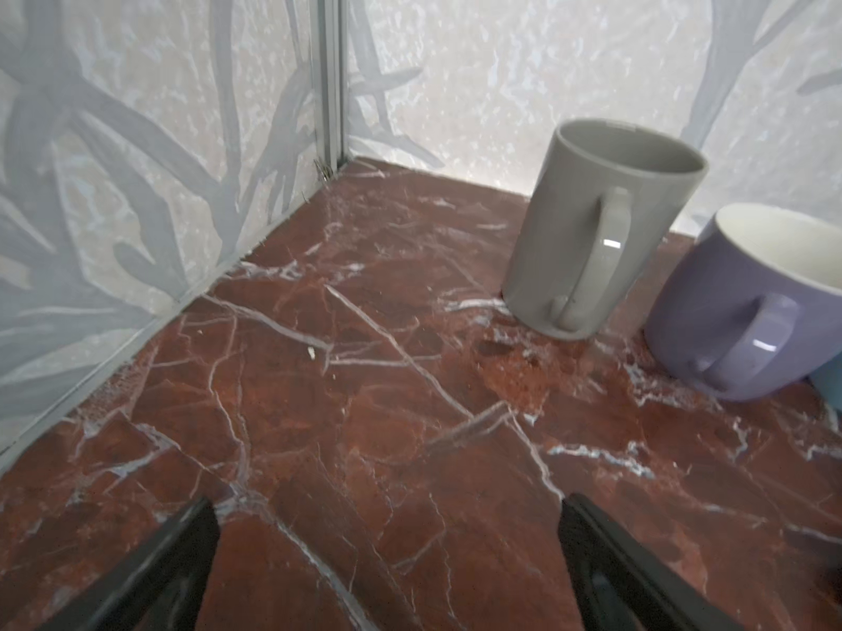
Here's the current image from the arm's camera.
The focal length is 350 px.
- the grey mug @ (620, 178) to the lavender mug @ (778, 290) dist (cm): 9.3
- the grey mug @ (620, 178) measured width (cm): 7.4
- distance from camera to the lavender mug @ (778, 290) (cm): 17.4
